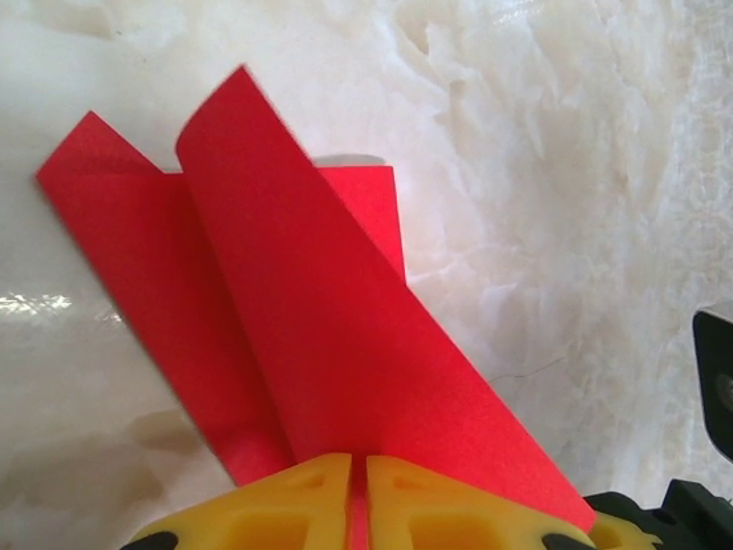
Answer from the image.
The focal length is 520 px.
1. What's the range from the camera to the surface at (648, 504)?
Approximately 28.4 centimeters.
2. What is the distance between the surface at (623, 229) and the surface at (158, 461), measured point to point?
roughly 23.1 centimeters
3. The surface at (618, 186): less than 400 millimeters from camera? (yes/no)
yes
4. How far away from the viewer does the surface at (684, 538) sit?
Around 12.7 centimeters.
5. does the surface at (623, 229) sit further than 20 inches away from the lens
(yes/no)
no
